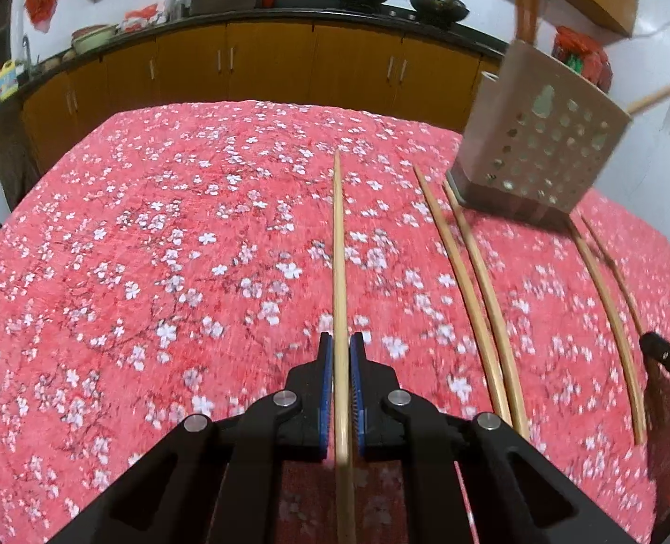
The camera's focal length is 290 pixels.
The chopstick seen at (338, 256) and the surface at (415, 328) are 56 millimeters apart.
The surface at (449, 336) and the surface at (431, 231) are 80 millimeters apart.
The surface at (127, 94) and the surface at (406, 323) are 1701 millimeters apart.
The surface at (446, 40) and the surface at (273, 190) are 1275 millimeters apart.
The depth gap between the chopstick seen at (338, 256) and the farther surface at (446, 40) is 722 millimeters.
